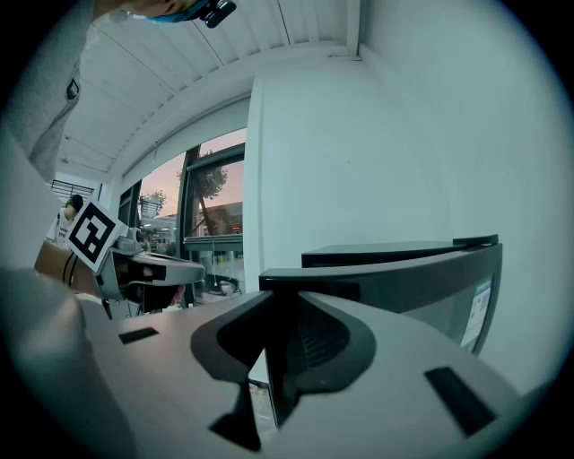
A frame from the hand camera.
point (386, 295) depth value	10 centimeters
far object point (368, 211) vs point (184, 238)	point (184, 238)
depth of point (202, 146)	120 centimeters
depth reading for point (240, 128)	102 centimeters
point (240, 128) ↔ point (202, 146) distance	54 centimeters
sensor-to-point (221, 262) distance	109 centimeters
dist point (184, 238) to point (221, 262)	49 centimeters
